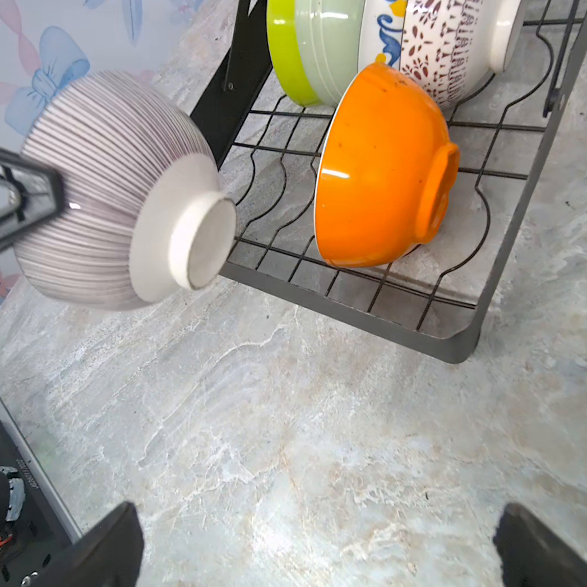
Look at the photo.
**Question:** Is the orange bowl seen at x=385, y=166 beyond where the jaws end up after a 30cm advance along their pointing direction?
**Answer:** No

**Question:** Which way must you shift to be aligned with the orange bowl seen at x=385, y=166: left or right?
**Answer:** right

**Question:** If I want the jaws centered on the orange bowl seen at x=385, y=166 vertically in the wrist view, how far up or down do I go?
**Answer:** The orange bowl seen at x=385, y=166 is 6.1cm up.

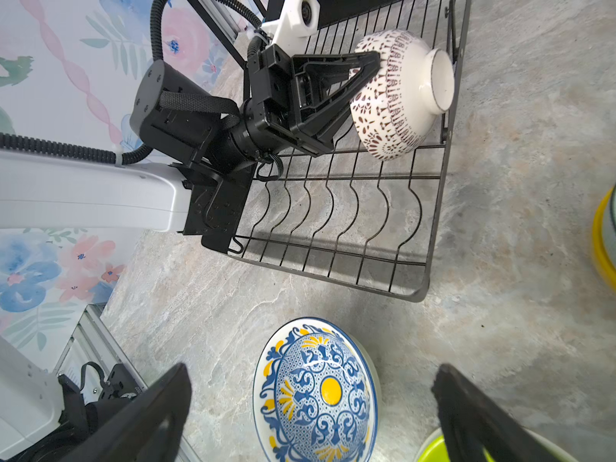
**Question:** Is the blue-and-yellow patterned bowl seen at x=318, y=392 beyond where the jaws end up after a 4cm advance along their pointing direction?
**Answer:** Yes

**Question:** If I want the jaws centered on the blue-and-yellow patterned bowl vertically in the wrist view, how far up or down do I go?
**Answer:** The blue-and-yellow patterned bowl is 16.7cm down.

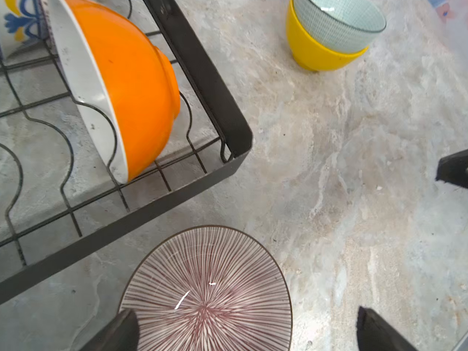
**Question:** Is the dish rack seen at x=202, y=68 beyond where the jaws end up after a 30cm advance along their pointing direction?
**Answer:** No

**Question:** If I want the jaws centered on the dish rack seen at x=202, y=68 vertically in the wrist view, how far up or down do I go?
**Answer:** The dish rack seen at x=202, y=68 is 7.0cm up.

